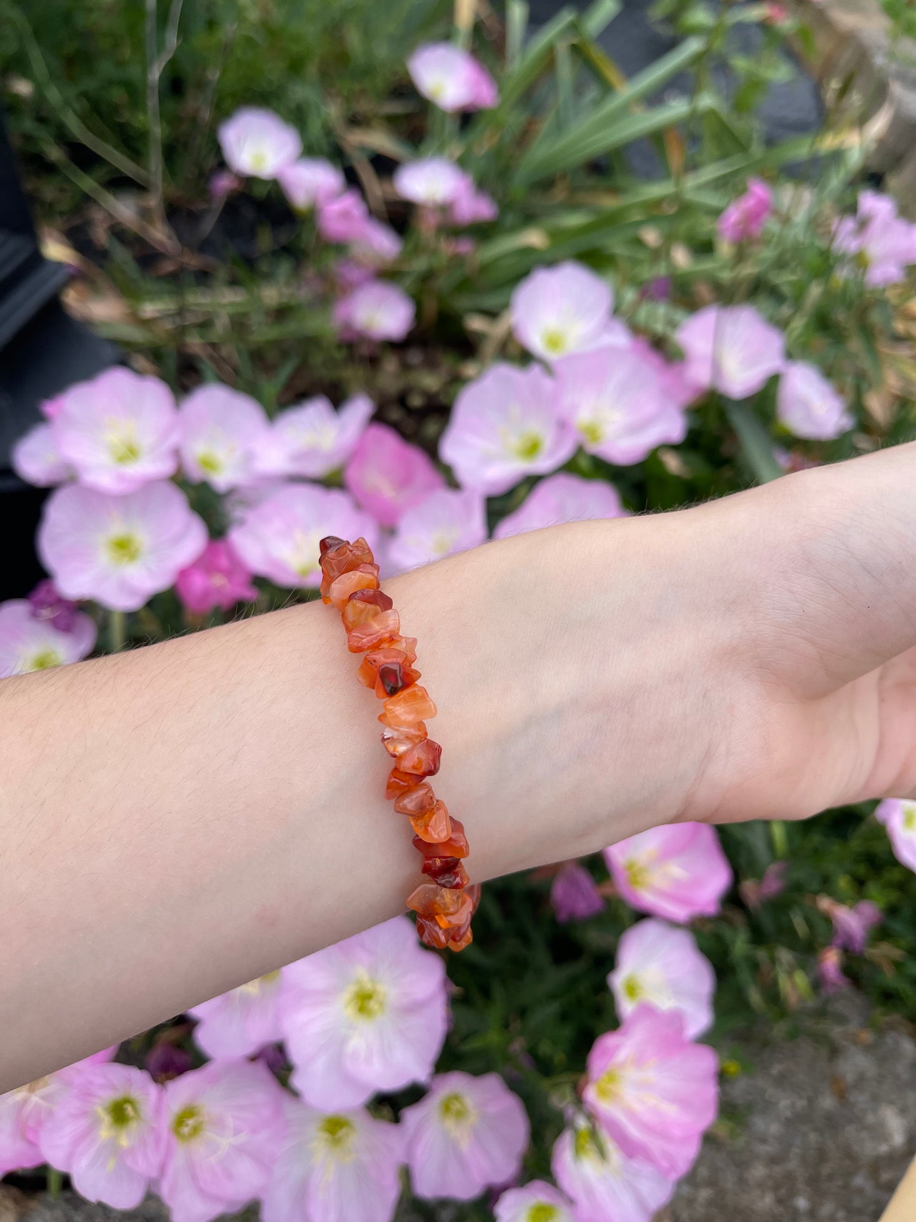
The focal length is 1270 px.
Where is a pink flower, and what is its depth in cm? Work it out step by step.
Location: (364, 1017)
Endpoints: (308, 1103), (416, 931)
Size in pixels = √((416 − 308)² + (1103 − 931)²) = 203 px
Real size ≈ 5.2 cm
Distance = focal length × real size / size in pixels = 1270 × 5.2 / 203 = 32.5 cm
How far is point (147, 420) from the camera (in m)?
0.399
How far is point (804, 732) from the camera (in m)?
0.360
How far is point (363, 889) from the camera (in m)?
0.307
